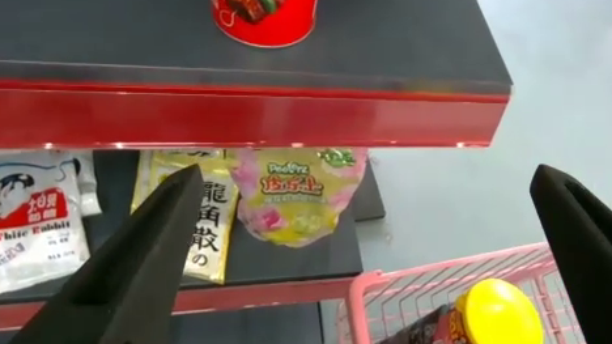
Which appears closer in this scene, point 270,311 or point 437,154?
point 270,311

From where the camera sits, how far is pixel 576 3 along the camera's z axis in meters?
2.14

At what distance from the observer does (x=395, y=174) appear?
137.9cm

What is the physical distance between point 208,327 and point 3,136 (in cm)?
77.2

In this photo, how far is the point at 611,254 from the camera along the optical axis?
0.08 meters

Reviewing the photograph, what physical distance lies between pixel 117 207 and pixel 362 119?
18.99 inches

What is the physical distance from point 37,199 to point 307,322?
589 mm

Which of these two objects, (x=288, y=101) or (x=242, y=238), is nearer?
(x=288, y=101)

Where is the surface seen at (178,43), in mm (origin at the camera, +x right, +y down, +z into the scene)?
(-73, -72, 255)

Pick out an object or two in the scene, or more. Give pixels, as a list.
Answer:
- pink cart (440,274)

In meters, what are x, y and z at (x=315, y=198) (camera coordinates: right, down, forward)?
(0.012, 0.035, 0.560)

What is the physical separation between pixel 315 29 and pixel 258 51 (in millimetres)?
43

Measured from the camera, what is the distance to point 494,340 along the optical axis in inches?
12.09

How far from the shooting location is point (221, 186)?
652mm

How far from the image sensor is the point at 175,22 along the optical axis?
26.4 centimetres

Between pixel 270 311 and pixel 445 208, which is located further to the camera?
pixel 445 208

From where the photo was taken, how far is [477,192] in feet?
4.60

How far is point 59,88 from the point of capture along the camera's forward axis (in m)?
0.23
